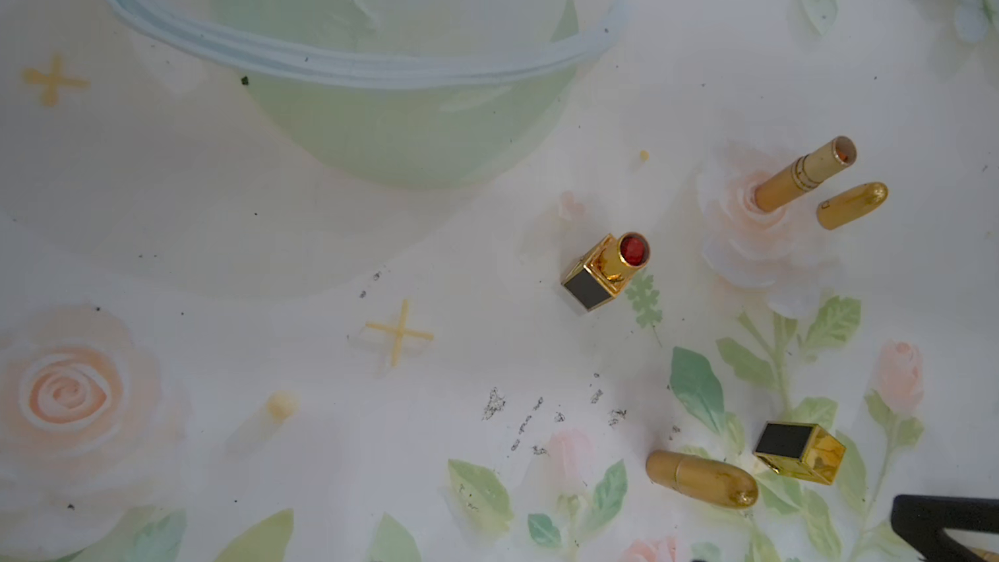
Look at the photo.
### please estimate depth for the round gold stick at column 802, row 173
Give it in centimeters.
Approx. 26.0 cm

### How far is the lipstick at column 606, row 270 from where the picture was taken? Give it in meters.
Approx. 0.213 m

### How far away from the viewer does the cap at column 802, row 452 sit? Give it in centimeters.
Approx. 24.0 cm

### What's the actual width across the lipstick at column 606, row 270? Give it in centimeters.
Approx. 2.4 cm

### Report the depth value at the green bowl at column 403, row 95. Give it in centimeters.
Approx. 24.4 cm

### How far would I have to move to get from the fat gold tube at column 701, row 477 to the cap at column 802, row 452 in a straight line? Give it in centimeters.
Approx. 7.6 cm

